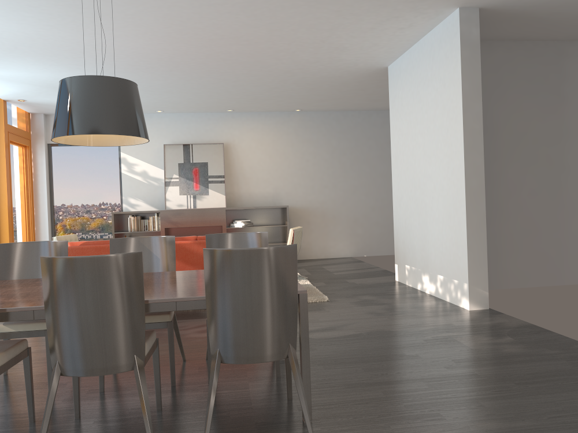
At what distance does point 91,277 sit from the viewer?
7.75 feet

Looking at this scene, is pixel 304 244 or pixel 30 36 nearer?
pixel 30 36

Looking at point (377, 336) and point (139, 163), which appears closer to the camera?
point (377, 336)

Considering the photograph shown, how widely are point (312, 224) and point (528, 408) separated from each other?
323 inches

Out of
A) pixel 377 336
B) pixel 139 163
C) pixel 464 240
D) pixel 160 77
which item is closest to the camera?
pixel 377 336

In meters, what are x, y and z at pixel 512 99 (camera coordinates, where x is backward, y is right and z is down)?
(-6.48, 2.83, -1.49)

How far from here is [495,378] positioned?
3307mm

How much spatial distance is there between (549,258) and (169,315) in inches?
206

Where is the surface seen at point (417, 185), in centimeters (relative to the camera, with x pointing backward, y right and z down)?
(-660, 165, -41)

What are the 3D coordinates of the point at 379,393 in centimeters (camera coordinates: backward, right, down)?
(-312, 55, 108)

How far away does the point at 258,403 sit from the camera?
3.04 meters

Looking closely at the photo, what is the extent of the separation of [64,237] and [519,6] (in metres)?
6.84

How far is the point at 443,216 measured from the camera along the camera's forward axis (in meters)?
5.86

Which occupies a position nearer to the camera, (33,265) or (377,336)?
(33,265)

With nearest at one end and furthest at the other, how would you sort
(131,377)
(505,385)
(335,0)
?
(505,385) < (131,377) < (335,0)

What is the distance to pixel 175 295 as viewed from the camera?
2.69 metres

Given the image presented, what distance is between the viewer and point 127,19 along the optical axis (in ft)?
17.3

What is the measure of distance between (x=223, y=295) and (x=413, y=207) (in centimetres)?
470

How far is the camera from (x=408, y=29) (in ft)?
19.3

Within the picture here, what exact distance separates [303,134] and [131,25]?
578 centimetres

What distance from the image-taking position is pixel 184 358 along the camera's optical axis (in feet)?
12.9

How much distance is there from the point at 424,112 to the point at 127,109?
167 inches

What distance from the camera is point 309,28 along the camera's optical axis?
18.9ft
